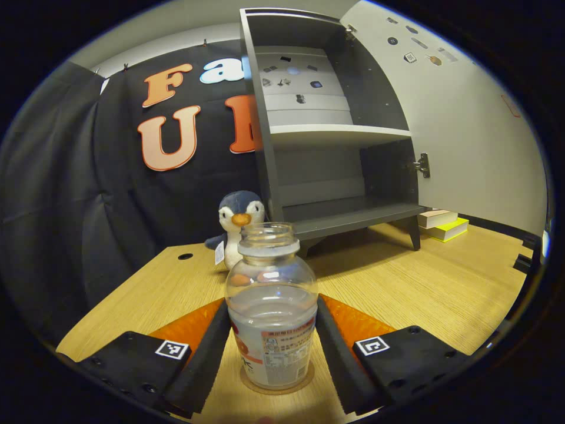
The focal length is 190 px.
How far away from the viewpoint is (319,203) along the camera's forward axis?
0.561 m

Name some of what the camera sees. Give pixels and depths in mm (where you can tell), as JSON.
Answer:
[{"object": "grey cabinet", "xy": [333, 135], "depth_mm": 336}, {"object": "penguin plush", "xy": [240, 221], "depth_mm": 367}, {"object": "round coaster", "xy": [275, 391]}]

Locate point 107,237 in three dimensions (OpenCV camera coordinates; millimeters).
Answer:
(-798, 128, 577)

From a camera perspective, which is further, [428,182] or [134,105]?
[134,105]

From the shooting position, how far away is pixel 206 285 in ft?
1.287

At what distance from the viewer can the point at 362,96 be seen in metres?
0.477

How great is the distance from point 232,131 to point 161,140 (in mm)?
329

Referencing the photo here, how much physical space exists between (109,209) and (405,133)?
44.88 inches

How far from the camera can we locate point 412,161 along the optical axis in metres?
0.356

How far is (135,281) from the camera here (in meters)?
0.393

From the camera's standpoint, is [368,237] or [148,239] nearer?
[368,237]

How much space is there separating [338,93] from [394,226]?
59.9cm

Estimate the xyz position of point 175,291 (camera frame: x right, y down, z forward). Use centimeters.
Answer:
(-25.4, 21.7, 36.1)

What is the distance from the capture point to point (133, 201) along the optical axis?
70.0 centimetres

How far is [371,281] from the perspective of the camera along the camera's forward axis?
324mm

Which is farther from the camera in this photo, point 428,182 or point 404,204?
point 404,204

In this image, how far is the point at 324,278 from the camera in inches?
14.73

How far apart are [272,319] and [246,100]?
2.812 ft
